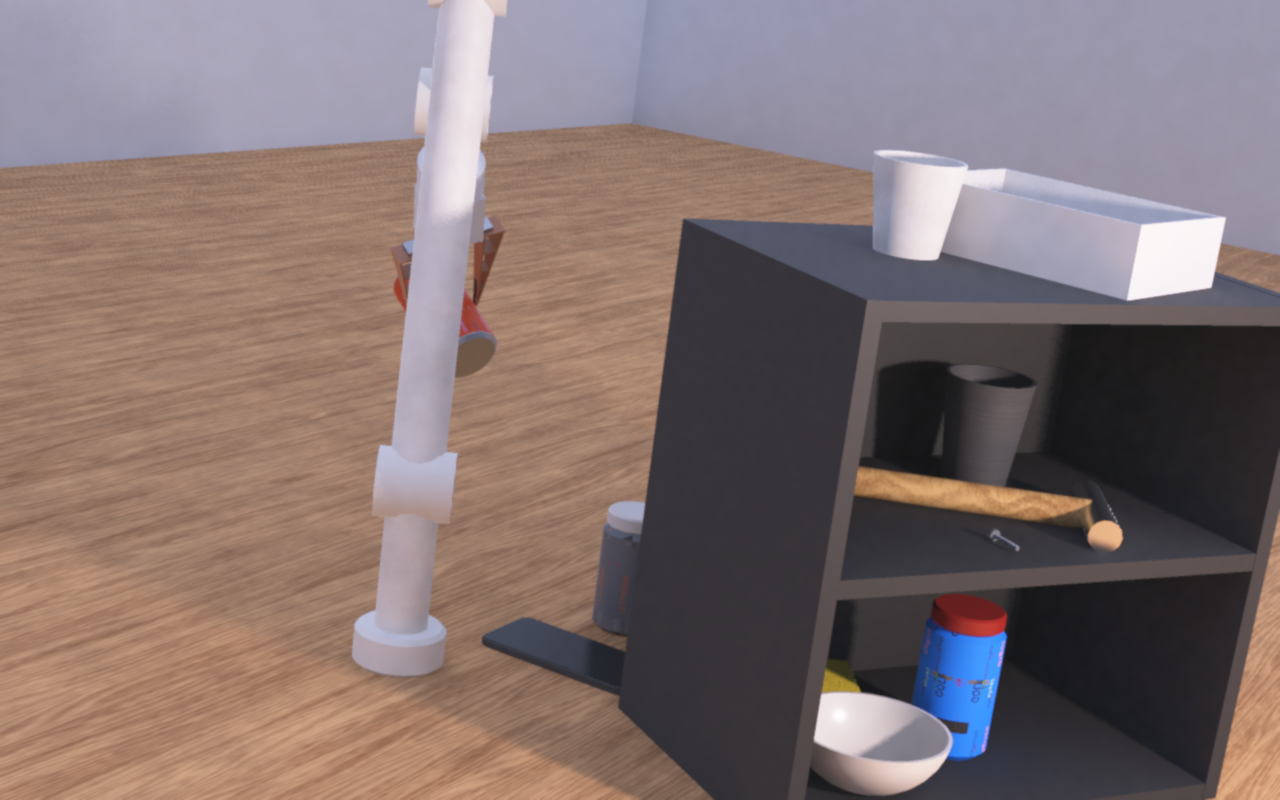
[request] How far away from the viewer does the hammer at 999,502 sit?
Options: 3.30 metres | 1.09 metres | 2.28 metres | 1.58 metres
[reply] 1.58 metres
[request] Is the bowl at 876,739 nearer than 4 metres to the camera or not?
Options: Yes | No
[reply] Yes
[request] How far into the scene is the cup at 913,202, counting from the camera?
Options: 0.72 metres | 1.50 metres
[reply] 1.50 metres
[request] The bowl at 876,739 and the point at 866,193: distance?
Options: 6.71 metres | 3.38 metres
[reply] 3.38 metres
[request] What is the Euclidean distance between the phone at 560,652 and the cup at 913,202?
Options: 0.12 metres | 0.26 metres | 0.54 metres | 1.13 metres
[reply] 0.54 metres
